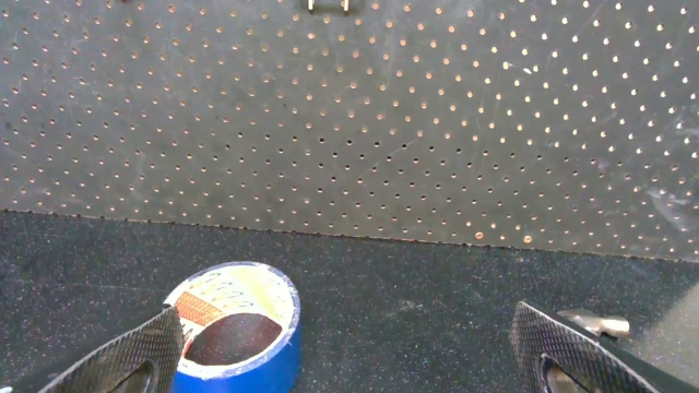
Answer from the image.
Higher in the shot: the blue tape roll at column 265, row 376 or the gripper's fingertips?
the gripper's fingertips
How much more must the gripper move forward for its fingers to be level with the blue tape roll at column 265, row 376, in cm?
5.5 centimeters
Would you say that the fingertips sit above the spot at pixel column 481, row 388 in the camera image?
yes
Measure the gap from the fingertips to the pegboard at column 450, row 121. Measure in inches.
10.3 inches
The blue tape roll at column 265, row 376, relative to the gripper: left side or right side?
left
